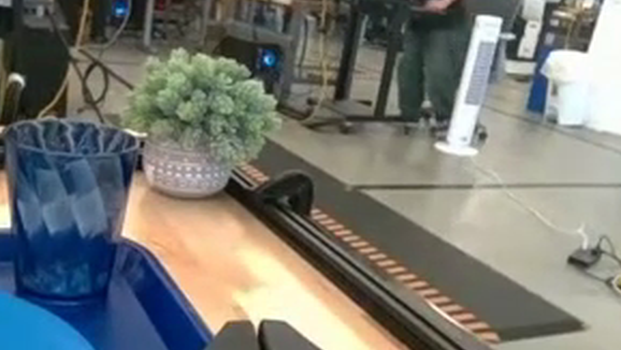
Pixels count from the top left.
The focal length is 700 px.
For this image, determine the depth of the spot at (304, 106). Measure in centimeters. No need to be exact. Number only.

461

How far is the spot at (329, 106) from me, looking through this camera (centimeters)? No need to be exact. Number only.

460

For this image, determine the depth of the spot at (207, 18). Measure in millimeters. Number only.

4804

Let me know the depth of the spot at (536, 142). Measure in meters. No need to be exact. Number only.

5.10

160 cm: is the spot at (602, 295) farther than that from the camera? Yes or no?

Yes.

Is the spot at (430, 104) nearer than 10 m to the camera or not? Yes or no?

Yes.

